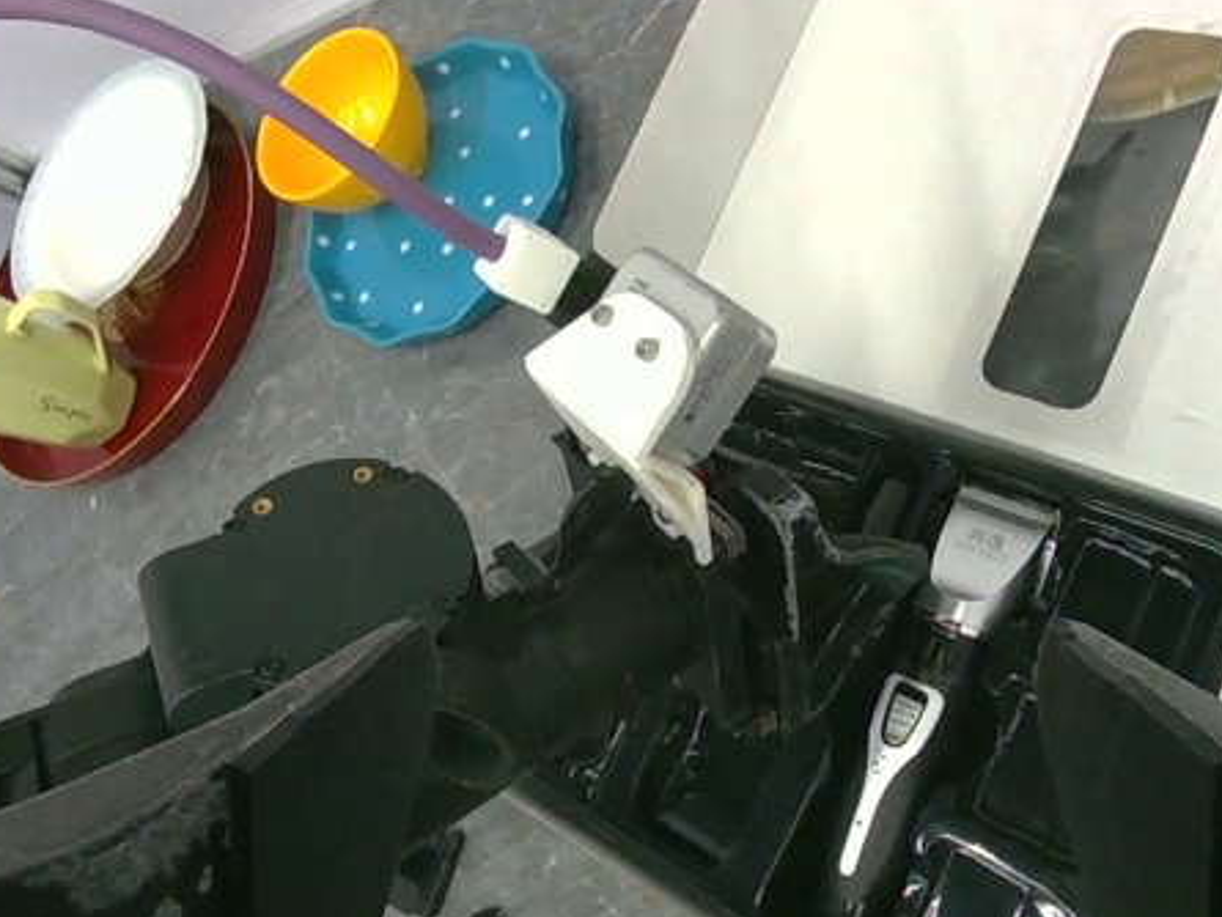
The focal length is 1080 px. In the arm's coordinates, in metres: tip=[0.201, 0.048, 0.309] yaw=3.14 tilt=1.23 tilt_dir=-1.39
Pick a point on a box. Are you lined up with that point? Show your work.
Box: pixel (1061, 133)
Where the gripper would land, going straight down: (1075, 758)
Offset right in the image ≈ 0.021 m
Offset up in the image ≈ 0.233 m
Image right, in the arm's axes = (cos(yaw), sin(yaw)) = (cos(3.14), sin(3.14)) = (-1.000, 0.002)
Image up, in the arm's axes = (-sin(yaw), cos(yaw)) = (-0.002, -1.000)
Move = offset right × image right + offset up × image up = 0.021 × (-1.000, 0.002) + 0.233 × (-0.002, -1.000) = (-0.021, -0.233) m
Target = tip + move = (0.201, 0.048) + (-0.021, -0.233) = (0.180, -0.185) m
Distance to move = √((-0.021)² + (-0.233)²) = 0.234 m
Lined up (within 0.02 m)? 0.234 ≥ 0.02, so no
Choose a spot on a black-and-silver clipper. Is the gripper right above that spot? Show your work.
Black-and-silver clipper: pixel (992, 544)
Where the gripper would land, going straight down: (1075, 758)
Offset right in the image ≈ -0.025 m
Offset up in the image ≈ 0.081 m
Image right, in the arm's axes = (cos(yaw), sin(yaw)) = (cos(3.14), sin(3.14)) = (-1.000, 0.002)
Image up, in the arm's axes = (-sin(yaw), cos(yaw)) = (-0.002, -1.000)
Move = offset right × image right + offset up × image up = -0.025 × (-1.000, 0.002) + 0.081 × (-0.002, -1.000) = (0.025, -0.081) m
Target = tip + move = (0.201, 0.048) + (0.025, -0.081) = (0.226, -0.033) m
Distance to move = √(0.025² + (-0.081)²) = 0.085 m
Lined up (within 0.02 m)? 0.085 ≥ 0.02, so no
